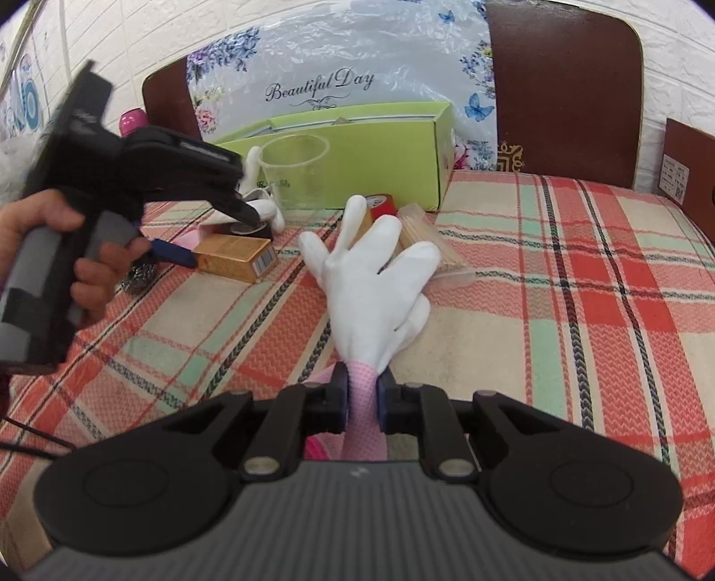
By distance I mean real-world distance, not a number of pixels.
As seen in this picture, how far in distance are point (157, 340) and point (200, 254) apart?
0.298 ft

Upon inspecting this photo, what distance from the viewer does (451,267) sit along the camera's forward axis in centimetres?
23.6

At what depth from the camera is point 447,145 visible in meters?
0.321

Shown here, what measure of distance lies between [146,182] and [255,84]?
34.8 cm

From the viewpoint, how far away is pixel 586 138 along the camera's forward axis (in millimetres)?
317

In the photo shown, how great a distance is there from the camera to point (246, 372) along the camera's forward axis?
18.3 cm

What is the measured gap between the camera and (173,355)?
0.201m

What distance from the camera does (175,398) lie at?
0.170 meters

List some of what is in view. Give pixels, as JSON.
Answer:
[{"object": "white glove", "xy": [376, 291]}]

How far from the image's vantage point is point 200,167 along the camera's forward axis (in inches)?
6.99

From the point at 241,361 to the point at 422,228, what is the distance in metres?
0.170

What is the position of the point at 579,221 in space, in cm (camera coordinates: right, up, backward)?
(21.0, 6.7, -26.1)

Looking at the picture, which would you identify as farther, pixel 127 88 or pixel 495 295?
pixel 127 88

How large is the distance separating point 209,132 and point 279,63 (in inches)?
7.30

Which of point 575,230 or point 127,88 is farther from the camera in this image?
point 127,88

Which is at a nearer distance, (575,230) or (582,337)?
(582,337)

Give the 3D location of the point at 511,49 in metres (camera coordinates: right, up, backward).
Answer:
(0.183, 0.292, -0.290)

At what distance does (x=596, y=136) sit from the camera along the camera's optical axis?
31.0cm
